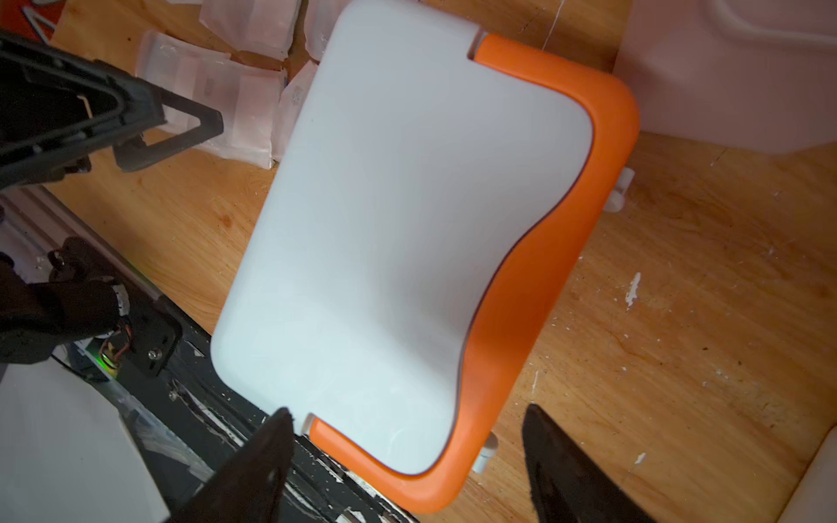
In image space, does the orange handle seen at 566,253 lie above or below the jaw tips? above
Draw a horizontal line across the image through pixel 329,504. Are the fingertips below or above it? above
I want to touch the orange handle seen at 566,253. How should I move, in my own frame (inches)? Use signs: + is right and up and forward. [+2.6, +1.3, +2.0]
